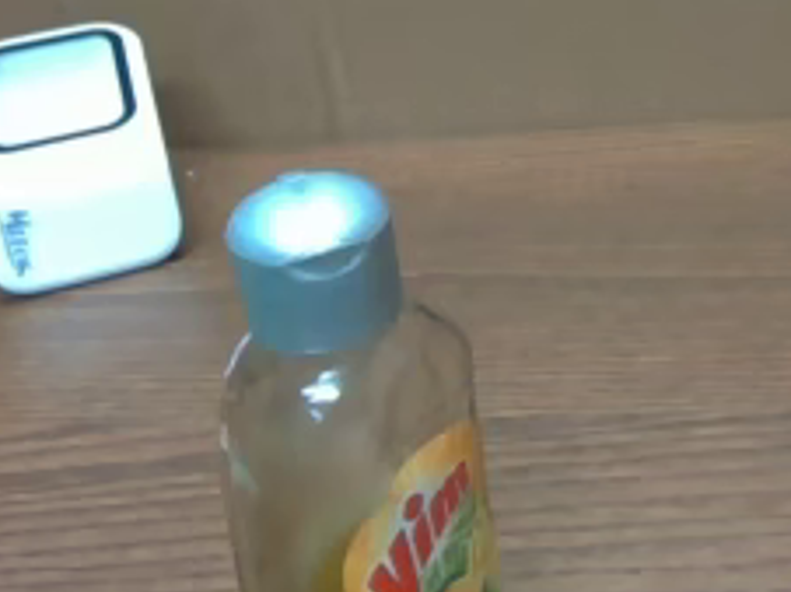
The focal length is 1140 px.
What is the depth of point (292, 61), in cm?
64.3
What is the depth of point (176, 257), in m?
0.547
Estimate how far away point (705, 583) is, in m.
0.333
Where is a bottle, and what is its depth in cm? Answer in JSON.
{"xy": [344, 429], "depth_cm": 22.2}
